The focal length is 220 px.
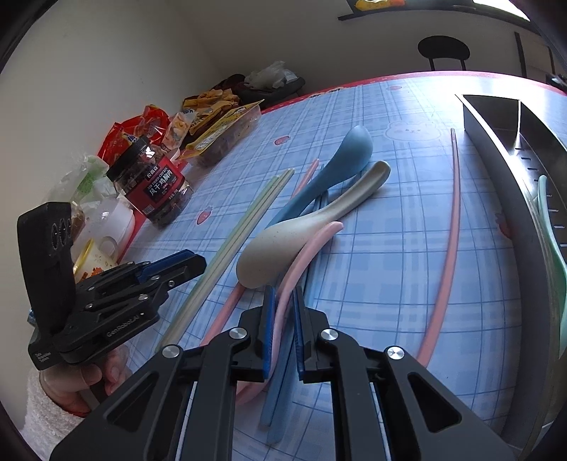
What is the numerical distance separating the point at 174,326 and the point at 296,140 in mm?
274

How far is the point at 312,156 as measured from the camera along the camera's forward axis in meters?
0.239

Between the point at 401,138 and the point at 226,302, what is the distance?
23.0cm

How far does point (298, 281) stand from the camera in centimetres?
14.2

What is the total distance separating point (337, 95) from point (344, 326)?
397mm

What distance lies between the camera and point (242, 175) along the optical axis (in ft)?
0.961

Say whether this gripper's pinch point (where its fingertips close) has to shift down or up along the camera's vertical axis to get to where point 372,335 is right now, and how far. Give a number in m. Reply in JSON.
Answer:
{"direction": "down", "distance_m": 0.018}

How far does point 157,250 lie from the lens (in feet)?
0.949

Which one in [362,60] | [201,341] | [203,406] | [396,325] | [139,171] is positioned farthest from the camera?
[362,60]

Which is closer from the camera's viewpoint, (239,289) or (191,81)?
(239,289)

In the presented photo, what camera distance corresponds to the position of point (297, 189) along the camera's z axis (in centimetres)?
21.2

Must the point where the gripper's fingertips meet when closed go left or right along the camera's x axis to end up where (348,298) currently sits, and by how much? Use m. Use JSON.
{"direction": "right", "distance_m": 0.038}

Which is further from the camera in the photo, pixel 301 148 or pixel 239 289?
pixel 301 148

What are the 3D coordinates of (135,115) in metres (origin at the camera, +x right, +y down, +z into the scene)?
(-0.596, -0.487, 0.634)

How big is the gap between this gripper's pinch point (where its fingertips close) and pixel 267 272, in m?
0.022

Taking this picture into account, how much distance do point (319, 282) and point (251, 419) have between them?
0.332 feet

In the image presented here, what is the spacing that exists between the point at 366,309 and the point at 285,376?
0.201 ft

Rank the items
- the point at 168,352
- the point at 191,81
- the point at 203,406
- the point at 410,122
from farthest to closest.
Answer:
the point at 191,81, the point at 410,122, the point at 168,352, the point at 203,406

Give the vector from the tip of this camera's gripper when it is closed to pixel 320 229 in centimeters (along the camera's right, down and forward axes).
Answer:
(2.4, -4.1, 1.6)

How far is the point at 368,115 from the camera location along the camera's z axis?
24.6cm

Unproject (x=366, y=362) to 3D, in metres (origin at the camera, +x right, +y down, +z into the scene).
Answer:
(0.031, 0.047, 0.067)

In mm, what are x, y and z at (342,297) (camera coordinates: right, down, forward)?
(36, 37, 125)

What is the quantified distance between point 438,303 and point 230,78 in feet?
3.940

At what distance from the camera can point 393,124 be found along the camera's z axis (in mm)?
210

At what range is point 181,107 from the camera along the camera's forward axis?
823 mm

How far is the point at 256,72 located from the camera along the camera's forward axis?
2.800 feet

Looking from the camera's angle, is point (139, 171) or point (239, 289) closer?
point (239, 289)
